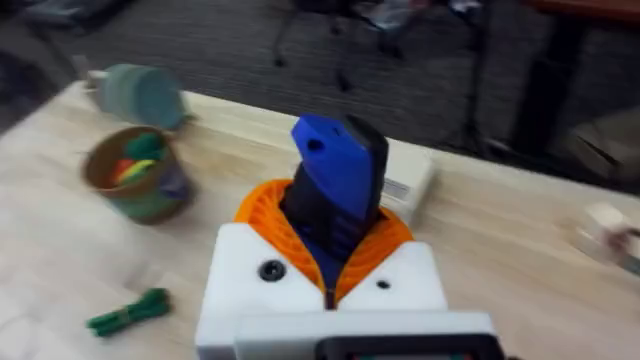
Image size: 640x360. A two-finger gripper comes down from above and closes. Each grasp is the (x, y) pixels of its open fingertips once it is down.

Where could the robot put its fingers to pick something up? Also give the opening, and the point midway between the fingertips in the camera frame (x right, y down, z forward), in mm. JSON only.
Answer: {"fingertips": [[134, 299], [136, 333]], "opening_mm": 50, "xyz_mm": [-246, 185, 475]}

